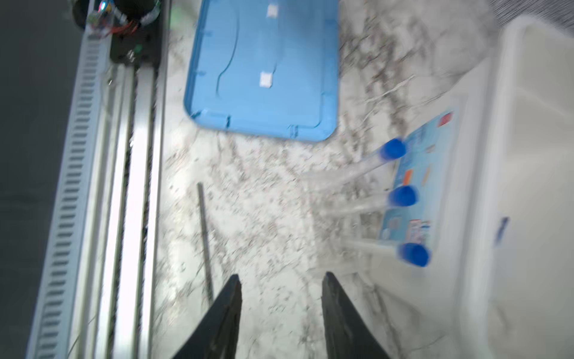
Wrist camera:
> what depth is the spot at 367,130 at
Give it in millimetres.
approx. 354 mm
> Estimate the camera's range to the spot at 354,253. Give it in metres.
approx. 0.304 m
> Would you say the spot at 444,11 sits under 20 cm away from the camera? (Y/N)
N
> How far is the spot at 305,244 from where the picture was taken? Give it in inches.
approx. 11.7 in
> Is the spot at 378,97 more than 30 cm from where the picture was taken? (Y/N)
Y
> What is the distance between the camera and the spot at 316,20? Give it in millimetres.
approx. 386 mm
